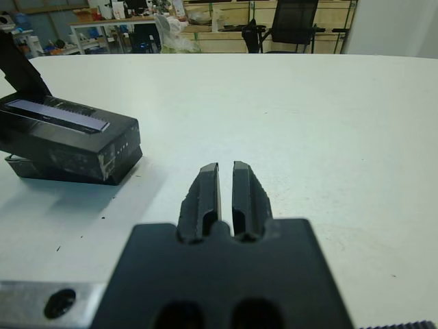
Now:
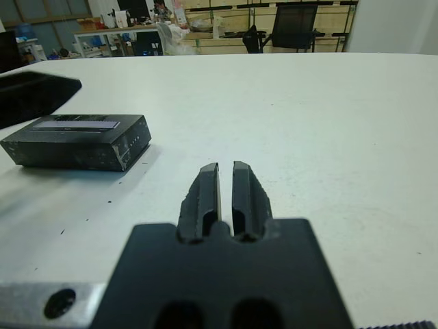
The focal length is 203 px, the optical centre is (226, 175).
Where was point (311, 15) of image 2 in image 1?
[311, 10]
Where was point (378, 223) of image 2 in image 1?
[359, 244]
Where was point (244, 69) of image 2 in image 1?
[241, 71]
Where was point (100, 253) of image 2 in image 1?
[94, 272]
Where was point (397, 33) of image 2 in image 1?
[398, 30]
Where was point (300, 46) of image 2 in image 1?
[299, 41]
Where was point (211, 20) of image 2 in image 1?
[210, 12]
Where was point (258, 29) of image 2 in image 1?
[257, 23]
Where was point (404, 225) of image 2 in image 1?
[383, 247]
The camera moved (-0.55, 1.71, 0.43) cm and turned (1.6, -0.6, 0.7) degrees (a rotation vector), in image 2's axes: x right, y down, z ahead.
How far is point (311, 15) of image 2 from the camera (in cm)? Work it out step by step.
Same point in image 1: (311, 10)
Lens distortion: small
Corrected for the turn = (311, 10) rotated by (-1.6, 0.6, -0.7) degrees = (310, 18)
Shift in y = 18 - 15 = 3 px, too small to triangulate
Depth by eye ≈ 199.7 cm
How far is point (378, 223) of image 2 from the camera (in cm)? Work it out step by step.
Same point in image 1: (359, 244)
Lens distortion: small
Corrected for the turn = (359, 244) rotated by (-1.6, 0.6, -0.7) degrees = (364, 249)
Shift in y = 249 - 223 = 26 px
Pixels from centre = 249 - 175 = 74 px
Depth = (focal length · move down - pixels from centre · move ahead) / shift = (203 · 1.71 - 74 · 0.43) / 26 = (347.13 - 31.82) / 26 = 315.31 / 26 = 12.1 cm
